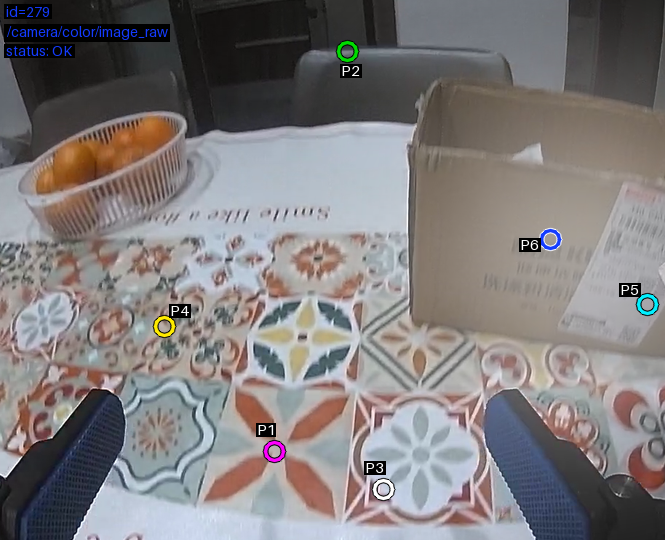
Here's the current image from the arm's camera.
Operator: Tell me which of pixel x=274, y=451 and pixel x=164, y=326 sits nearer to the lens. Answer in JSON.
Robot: {"estimate": "pixel x=274, y=451"}
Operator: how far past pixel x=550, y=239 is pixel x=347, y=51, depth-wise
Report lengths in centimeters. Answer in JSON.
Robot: {"estimate_cm": 43}
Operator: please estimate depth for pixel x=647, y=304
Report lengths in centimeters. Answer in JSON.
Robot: {"estimate_cm": 26}
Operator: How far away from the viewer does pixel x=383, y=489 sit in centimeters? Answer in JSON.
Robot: {"estimate_cm": 25}
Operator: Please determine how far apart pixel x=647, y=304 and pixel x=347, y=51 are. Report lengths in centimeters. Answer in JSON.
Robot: {"estimate_cm": 61}
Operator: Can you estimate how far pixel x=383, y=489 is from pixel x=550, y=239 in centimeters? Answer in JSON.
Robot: {"estimate_cm": 19}
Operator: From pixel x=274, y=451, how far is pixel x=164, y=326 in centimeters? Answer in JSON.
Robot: {"estimate_cm": 16}
